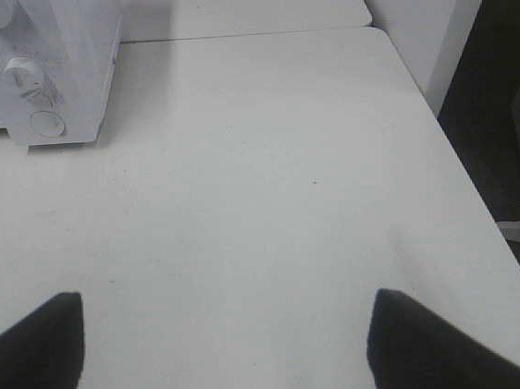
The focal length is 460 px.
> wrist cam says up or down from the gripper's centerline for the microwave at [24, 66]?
up
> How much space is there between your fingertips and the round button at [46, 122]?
0.446m
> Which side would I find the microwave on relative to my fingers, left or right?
left
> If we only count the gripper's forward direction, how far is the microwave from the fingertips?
0.357m
